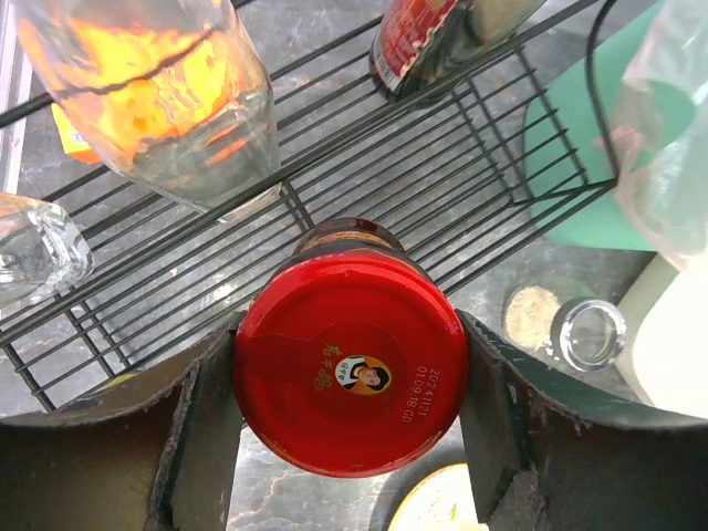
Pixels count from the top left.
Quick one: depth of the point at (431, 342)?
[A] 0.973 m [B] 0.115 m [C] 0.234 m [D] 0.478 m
B
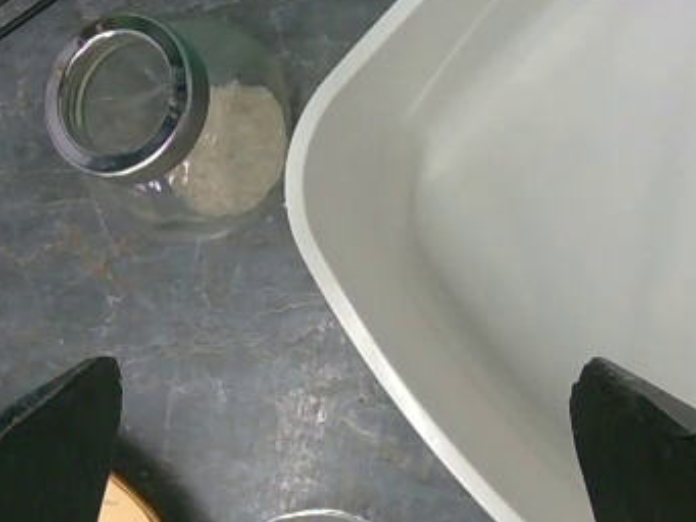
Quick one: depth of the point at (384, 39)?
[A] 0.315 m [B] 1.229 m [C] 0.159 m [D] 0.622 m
A
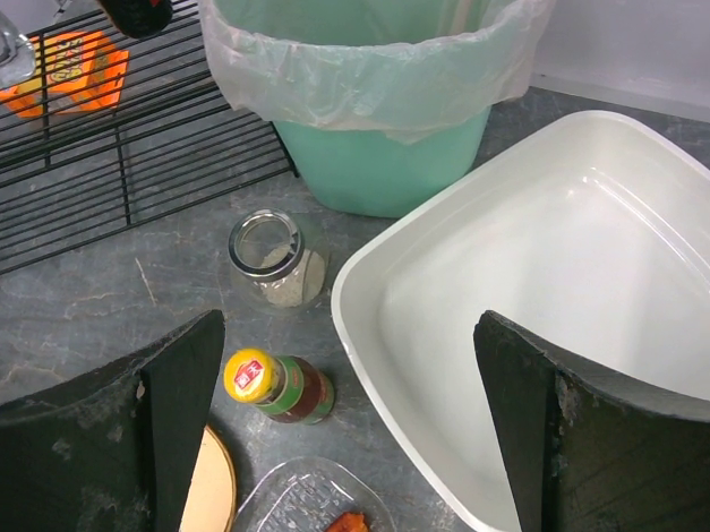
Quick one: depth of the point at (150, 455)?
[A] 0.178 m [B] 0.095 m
B
